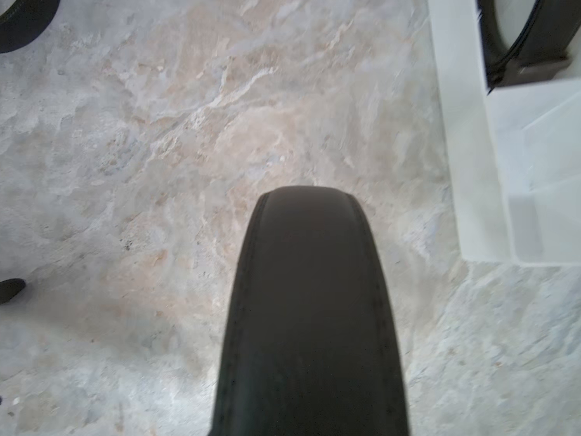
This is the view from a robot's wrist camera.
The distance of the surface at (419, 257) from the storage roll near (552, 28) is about 8.0 inches.
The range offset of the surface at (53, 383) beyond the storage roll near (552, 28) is 4.8 inches.
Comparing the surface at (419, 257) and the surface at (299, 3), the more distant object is the surface at (299, 3).
